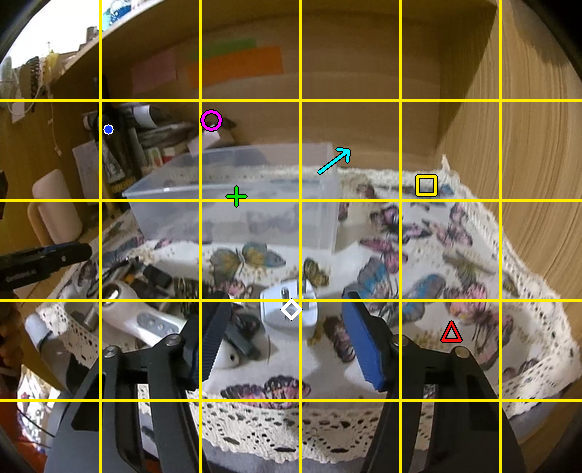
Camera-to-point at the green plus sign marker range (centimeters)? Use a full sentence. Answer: In camera coordinates, the point at the green plus sign marker has a depth of 20.7 centimeters.
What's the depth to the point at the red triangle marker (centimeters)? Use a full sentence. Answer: Measured from the camera, the point at the red triangle marker is 13.1 centimeters away.
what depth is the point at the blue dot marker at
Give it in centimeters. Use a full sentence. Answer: The estimated depth of the point at the blue dot marker from the camera is 26.9 centimeters.
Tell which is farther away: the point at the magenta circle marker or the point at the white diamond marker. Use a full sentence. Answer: Between the point at the magenta circle marker and the point at the white diamond marker, the object deeper in the scene is the point at the magenta circle marker.
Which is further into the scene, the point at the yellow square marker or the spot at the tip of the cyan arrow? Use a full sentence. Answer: When the point at the yellow square marker and the spot at the tip of the cyan arrow are compared by camera distance, the farther is the spot at the tip of the cyan arrow.
